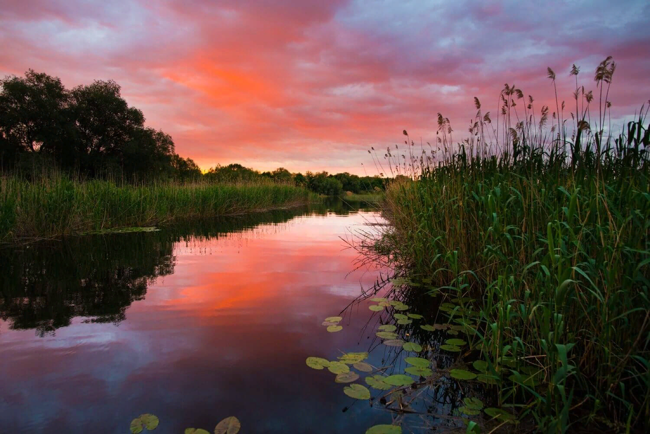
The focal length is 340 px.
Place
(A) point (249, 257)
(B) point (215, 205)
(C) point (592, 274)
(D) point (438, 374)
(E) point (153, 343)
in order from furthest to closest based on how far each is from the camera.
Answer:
(B) point (215, 205) → (A) point (249, 257) → (E) point (153, 343) → (D) point (438, 374) → (C) point (592, 274)

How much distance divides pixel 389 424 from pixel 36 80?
36.4 meters

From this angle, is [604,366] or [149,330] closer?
[604,366]

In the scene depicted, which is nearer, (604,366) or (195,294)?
(604,366)

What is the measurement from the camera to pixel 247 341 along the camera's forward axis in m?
2.94

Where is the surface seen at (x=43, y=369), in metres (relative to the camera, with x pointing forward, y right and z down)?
(2.44, -2.02, 1.10)

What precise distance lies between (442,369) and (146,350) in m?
2.32

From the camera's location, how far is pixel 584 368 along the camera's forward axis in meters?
2.06

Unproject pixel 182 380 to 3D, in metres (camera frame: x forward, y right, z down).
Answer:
(2.32, -0.97, 1.12)

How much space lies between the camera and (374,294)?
4406 mm

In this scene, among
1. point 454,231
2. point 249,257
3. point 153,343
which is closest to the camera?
point 153,343

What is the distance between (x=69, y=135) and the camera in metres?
28.3

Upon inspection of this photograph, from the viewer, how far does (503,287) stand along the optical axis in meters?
2.74

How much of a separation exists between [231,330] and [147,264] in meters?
3.36

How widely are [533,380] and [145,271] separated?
16.9 feet

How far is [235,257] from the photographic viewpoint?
647 centimetres

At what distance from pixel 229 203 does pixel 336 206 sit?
1246 cm

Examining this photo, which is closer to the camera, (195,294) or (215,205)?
(195,294)

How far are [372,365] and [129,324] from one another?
2347 mm

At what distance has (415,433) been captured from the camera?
6.07 ft

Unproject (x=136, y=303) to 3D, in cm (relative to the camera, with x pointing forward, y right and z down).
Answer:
(387, -214, 98)

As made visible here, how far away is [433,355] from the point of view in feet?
8.96

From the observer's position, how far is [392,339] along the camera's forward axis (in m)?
3.02
